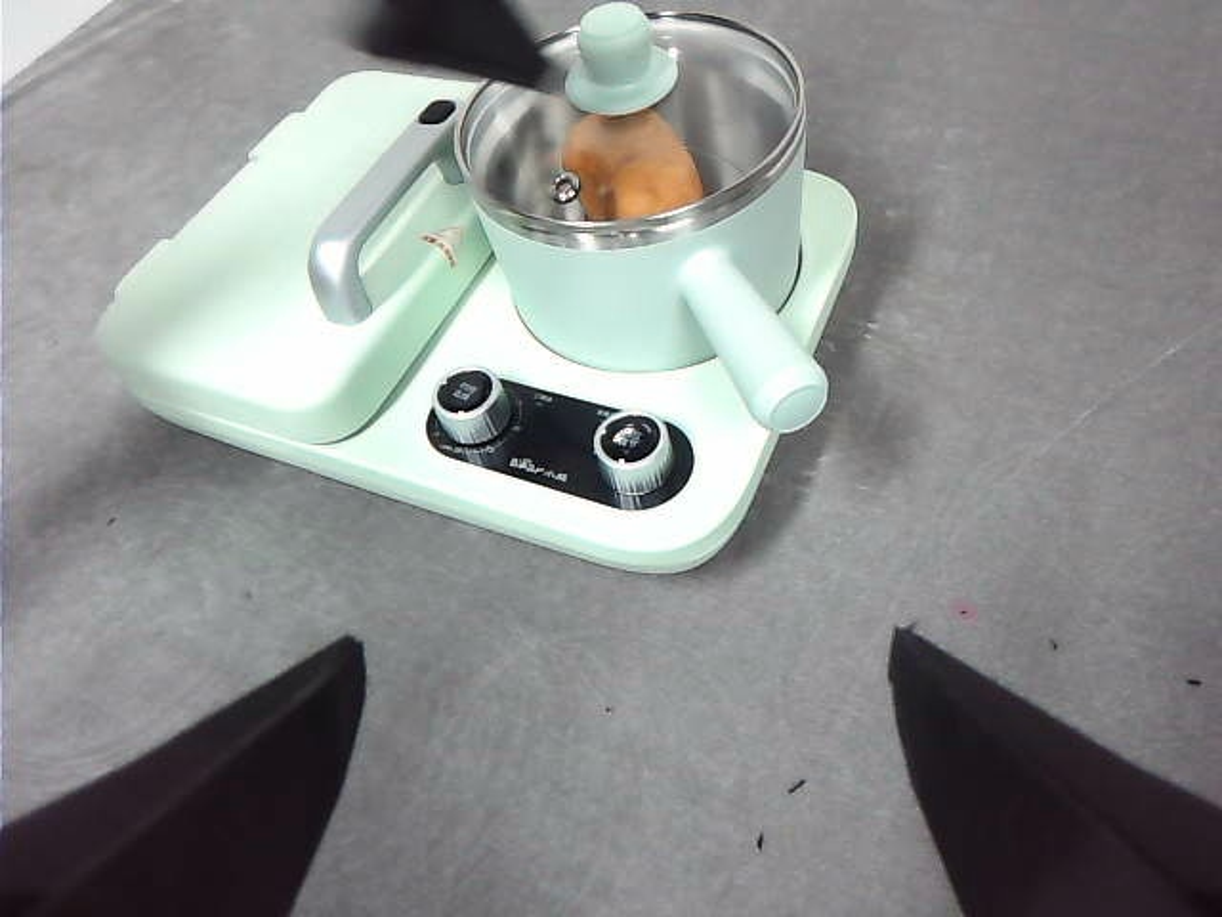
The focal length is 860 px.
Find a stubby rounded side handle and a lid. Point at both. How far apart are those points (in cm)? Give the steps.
Stubby rounded side handle: at (778, 377), depth ~ 31.7 cm
Lid: at (728, 90), depth ~ 41.7 cm
Offset in the image plane ~ 14.7 cm
Depth offset = 41.7 - 31.7 = 10.0 cm
Distance = sqrt(offset in the image plane**2 + depth offset**2) = sqrt(14.7**2 + 10.0**2) = 17.8 cm
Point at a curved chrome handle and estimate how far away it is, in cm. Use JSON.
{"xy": [422, 144], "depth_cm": 42.9}
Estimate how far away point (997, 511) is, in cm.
40.6
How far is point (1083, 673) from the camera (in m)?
0.357
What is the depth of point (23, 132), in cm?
75.9
